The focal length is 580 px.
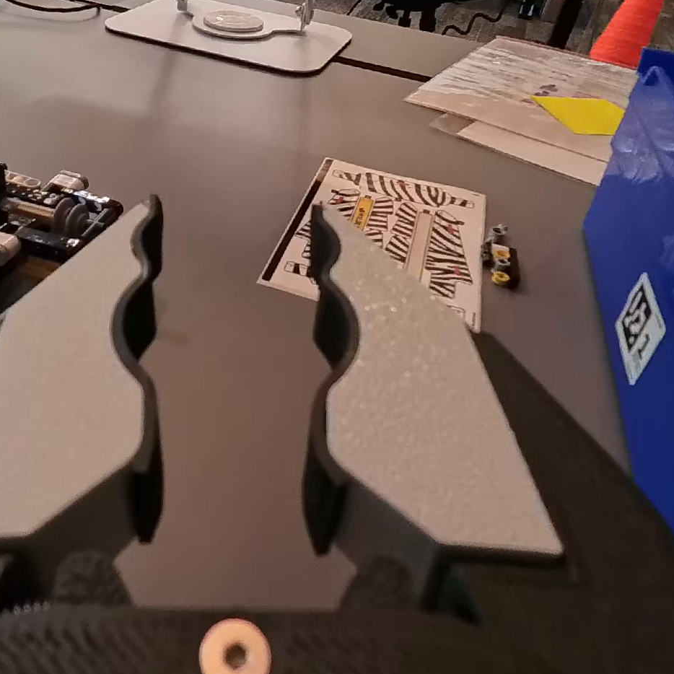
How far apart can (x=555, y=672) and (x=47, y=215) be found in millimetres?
232

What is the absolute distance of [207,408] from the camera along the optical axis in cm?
22.1

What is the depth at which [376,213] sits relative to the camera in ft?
1.134

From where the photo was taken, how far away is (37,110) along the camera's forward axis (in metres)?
0.364

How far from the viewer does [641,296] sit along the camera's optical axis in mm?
263

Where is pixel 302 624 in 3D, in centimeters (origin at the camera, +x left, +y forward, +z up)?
(0.4, 5.7, -2.5)

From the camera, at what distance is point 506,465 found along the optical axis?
0.257 feet

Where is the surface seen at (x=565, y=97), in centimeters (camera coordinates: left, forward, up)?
(-20.3, 54.8, 22.6)

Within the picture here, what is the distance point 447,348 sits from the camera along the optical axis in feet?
0.308

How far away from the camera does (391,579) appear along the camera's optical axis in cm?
6.5

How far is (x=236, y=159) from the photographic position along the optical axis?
363 millimetres

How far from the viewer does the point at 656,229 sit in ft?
0.842

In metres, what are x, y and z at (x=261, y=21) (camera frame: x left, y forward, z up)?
(0.082, 0.573, 0.342)
